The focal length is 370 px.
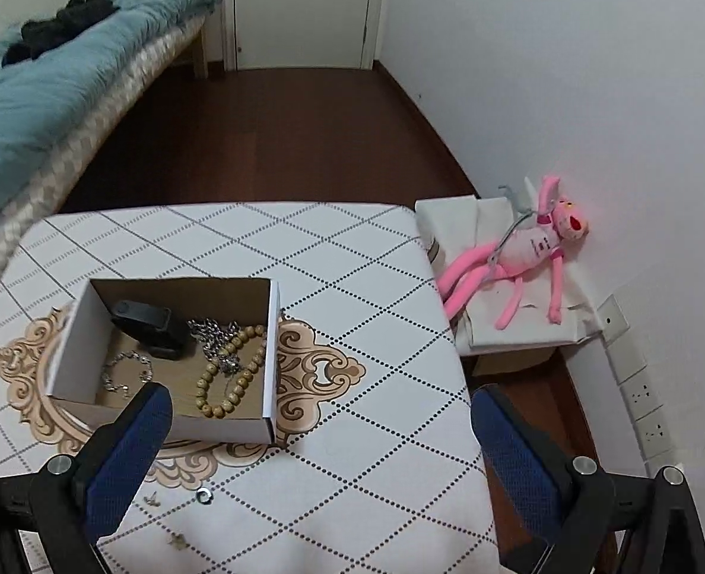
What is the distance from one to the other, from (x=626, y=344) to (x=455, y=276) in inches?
16.09

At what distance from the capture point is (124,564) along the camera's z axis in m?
0.18

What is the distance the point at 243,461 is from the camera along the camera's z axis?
0.26m

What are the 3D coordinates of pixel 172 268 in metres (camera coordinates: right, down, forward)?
(-0.201, -0.020, 0.375)

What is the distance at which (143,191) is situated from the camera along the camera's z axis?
1.12 metres

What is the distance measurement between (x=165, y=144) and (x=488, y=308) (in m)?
1.38

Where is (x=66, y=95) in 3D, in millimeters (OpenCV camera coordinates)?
(-537, -368, 466)

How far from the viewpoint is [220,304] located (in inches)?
12.27

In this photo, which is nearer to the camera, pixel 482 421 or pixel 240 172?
pixel 482 421

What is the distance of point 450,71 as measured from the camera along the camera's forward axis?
47.46 inches

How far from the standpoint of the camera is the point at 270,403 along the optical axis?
0.23 m

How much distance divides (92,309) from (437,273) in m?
0.65

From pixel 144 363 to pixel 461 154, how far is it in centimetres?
126.0

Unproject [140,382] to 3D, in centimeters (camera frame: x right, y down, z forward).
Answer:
(-19.2, 8.9, 28.7)

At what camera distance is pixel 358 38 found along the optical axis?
1.88 metres

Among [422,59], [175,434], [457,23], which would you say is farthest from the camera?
[422,59]

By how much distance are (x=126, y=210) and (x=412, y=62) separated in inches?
63.63

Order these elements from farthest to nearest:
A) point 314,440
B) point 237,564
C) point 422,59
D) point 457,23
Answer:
1. point 422,59
2. point 457,23
3. point 314,440
4. point 237,564

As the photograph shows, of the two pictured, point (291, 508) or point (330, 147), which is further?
point (330, 147)

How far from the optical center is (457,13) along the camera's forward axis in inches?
40.79

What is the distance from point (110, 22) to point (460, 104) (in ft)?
4.06

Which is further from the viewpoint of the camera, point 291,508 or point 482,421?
point 291,508

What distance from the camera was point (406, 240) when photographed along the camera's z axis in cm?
44.4
